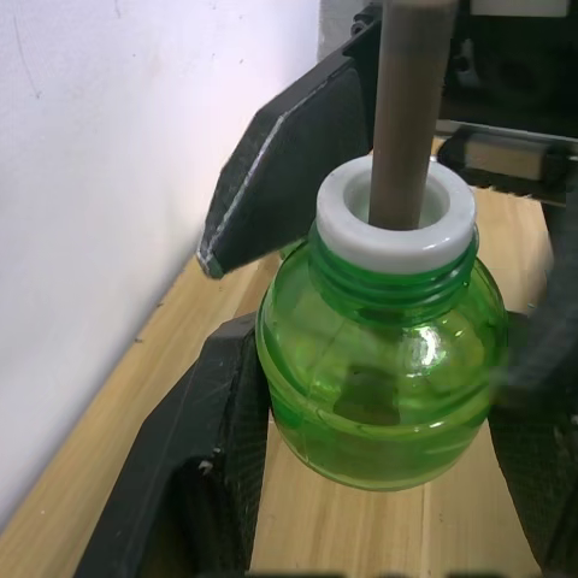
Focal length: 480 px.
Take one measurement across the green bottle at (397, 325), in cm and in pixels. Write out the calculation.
Physical size ~ 3.7 cm
Edge pixels: (270, 289), (503, 356)
Size in the image = sqrt((503 - 270)**2 + (356 - 289)**2) = 242 px
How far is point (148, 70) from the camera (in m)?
0.291
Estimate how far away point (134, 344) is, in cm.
31.0
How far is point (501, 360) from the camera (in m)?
0.071
